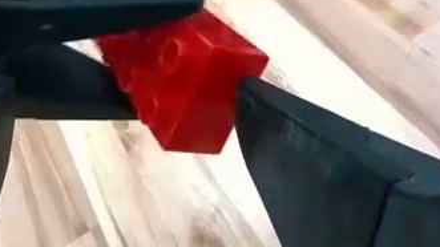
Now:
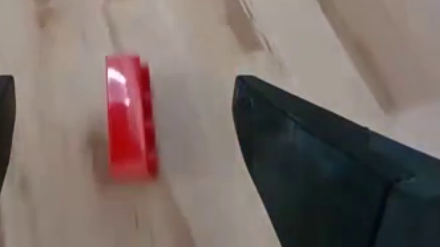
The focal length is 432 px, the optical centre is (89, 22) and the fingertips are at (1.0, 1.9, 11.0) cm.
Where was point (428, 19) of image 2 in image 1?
out of view
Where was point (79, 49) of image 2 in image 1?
[163, 162]
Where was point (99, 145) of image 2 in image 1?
[204, 242]
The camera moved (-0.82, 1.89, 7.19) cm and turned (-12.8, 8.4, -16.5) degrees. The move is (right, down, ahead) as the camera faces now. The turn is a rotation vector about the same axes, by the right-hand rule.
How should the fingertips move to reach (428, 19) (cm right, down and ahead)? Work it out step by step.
Same point in image 1: out of view, so can't triangulate
Estimated depth ≈ 25.3 cm
Right of the camera ≈ 20.2 cm
Down from the camera ≈ -0.2 cm
Offset = (right, down, depth) - fingertips = (20.2, -0.2, 25.3) - (1.0, 1.9, 11.0) = (19.2, -2.1, 14.3) cm
Between the fingers? no
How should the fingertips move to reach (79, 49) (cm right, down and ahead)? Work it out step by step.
Same point in image 1: (163, 162)
Lens distortion: small
With the camera's turn undone = (163, 162) rotated by (12.8, -8.4, 16.5) degrees = (71, 67)
Parallax in y = 67 - 49 = 18 px
Pixels from centre = 67 - 22 = 45 px
Depth = (focal length * move down - pixels from centre * move ahead) / parallax = (432 * 1.89 - 45 * 7.19) / 18 = (816.48 - 323.55) / 18 = 492.93 / 18 = 27.4 cm
Right of the camera = (x - centre x) * depth / focal length = (79 - 89) * 27.4 / 432 = -0.6 cm
Down from the camera = (y - centre y) * depth / focal length = (49 - 22) * 27.4 / 432 = 1.7 cm
Offset = (right, down, depth) - fingertips = (-0.6, 1.7, 27.4) - (1.0, 1.9, 11.0) = (-1.6, -0.2, 16.4) cm
Between the fingers? no
